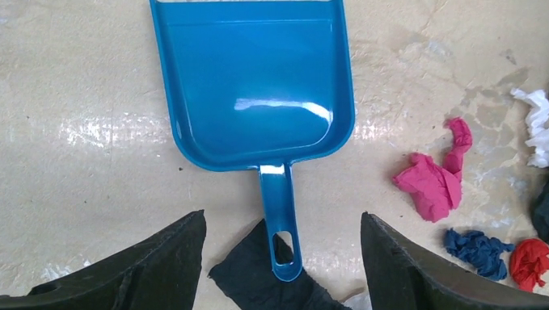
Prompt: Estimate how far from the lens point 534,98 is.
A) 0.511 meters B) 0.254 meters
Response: B)

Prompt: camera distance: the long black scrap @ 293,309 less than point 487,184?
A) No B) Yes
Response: B)

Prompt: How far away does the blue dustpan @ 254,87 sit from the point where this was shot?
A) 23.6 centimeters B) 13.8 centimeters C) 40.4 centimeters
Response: A)

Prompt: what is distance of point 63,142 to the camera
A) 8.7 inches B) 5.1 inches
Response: A)

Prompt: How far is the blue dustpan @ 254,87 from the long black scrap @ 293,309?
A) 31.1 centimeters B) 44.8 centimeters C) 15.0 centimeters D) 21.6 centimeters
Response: C)

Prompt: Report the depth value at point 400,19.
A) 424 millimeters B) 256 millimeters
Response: B)

